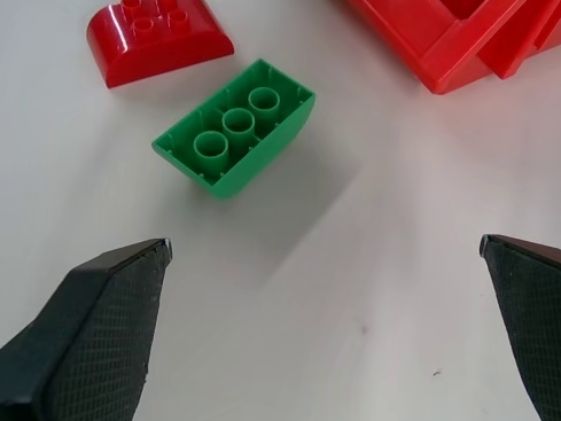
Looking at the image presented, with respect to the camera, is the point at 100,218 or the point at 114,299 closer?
the point at 114,299

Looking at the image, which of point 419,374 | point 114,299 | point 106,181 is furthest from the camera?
point 106,181

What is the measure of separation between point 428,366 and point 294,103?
11.4 centimetres

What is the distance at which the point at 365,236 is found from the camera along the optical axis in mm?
185

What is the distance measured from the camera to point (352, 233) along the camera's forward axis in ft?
0.609

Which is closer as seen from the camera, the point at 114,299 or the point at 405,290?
the point at 114,299

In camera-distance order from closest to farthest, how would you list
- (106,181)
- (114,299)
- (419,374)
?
(114,299) < (419,374) < (106,181)

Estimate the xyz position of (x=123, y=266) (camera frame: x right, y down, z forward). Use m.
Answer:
(-0.027, 0.010, 0.079)

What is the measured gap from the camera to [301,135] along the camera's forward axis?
20.8 cm

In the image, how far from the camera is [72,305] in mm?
68

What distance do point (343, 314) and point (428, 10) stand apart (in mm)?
136

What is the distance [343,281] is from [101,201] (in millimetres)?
104

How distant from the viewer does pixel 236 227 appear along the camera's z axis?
0.186 m

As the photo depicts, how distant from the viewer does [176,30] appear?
0.209 m

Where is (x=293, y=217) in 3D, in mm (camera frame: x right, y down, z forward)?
(5, 3, 189)

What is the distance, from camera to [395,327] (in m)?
0.167

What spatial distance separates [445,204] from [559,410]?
0.130 meters

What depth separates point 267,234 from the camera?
0.185 meters

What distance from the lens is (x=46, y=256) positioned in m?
0.179

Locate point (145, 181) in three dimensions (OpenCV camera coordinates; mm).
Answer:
(-57, -12, 196)

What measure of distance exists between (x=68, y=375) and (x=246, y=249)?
121 mm

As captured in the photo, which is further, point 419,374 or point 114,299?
point 419,374

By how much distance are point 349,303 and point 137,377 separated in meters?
0.103
